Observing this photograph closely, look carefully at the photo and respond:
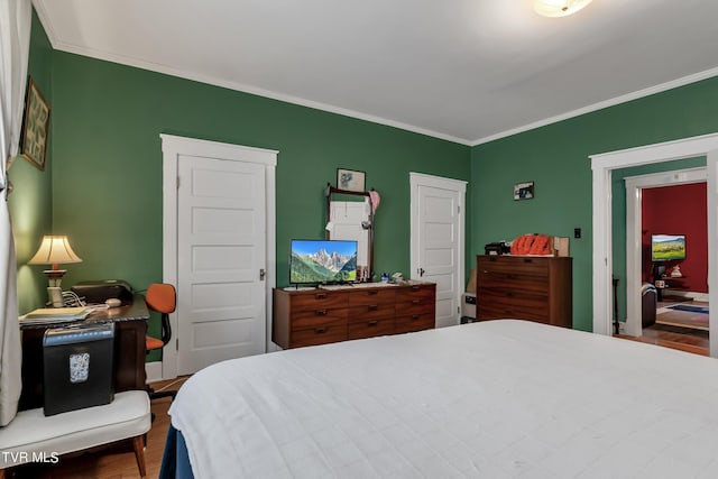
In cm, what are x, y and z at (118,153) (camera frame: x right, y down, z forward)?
(-203, -73, 304)

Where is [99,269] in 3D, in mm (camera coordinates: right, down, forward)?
(-2117, 247, 2941)

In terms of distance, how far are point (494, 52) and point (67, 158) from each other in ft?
11.4

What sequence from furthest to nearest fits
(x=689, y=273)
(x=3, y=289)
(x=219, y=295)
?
(x=689, y=273) > (x=219, y=295) > (x=3, y=289)

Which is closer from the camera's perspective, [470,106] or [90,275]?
[90,275]

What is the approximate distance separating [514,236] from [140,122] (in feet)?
14.5

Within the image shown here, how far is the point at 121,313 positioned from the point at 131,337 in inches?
7.9

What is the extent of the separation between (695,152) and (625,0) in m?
1.93

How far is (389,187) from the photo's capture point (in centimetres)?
457

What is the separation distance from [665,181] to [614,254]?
1101 mm

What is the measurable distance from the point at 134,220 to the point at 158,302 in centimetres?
76

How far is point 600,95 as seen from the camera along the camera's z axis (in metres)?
3.73

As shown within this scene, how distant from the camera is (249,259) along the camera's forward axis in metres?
3.59

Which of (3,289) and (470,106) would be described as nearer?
(3,289)

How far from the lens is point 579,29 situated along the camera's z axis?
255 centimetres

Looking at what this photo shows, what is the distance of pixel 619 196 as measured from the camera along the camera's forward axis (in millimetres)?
5078

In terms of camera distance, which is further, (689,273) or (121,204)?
(689,273)

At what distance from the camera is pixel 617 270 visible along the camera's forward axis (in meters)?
4.97

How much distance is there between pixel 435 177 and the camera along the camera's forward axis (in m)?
4.96

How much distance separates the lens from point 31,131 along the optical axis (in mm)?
2252

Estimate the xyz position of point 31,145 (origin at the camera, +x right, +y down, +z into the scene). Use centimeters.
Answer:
(-205, -59, 226)

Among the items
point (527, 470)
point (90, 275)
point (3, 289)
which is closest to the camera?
point (527, 470)

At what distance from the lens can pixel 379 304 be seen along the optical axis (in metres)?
3.78
